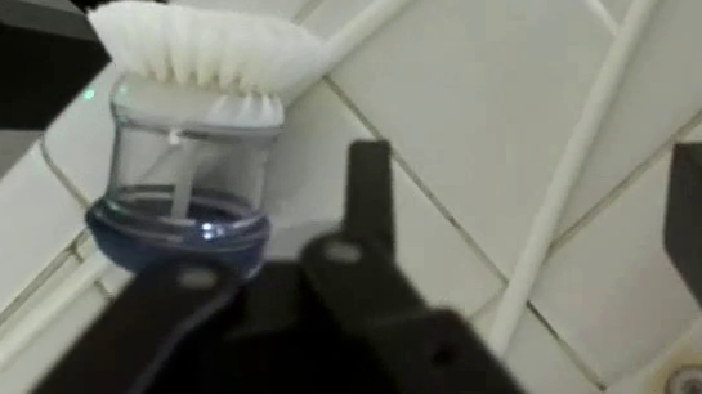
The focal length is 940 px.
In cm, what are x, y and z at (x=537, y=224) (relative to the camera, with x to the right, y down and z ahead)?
(5.8, 0.8, 29.5)

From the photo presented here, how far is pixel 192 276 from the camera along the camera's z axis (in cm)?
11.8

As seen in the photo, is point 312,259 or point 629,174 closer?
point 312,259

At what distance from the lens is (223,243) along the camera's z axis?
280mm

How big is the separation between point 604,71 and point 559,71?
1.4cm

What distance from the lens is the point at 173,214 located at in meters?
0.28

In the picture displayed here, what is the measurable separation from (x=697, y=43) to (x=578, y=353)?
0.10 m

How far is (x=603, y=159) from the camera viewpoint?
0.29 metres

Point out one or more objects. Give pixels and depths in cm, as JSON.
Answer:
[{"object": "round dish brush", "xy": [188, 144], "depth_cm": 28.1}]

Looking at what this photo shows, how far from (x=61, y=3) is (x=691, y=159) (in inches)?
49.86

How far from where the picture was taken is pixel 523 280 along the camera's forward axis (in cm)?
29.7

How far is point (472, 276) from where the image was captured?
305 mm

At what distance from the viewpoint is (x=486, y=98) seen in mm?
300

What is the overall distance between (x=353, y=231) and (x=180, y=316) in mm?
30

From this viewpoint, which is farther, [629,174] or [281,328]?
[629,174]

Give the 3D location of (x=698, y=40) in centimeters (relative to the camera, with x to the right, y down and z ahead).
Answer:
(10.5, -4.7, 28.0)

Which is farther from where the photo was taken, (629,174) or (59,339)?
(59,339)

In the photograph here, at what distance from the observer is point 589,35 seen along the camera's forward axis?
0.948ft
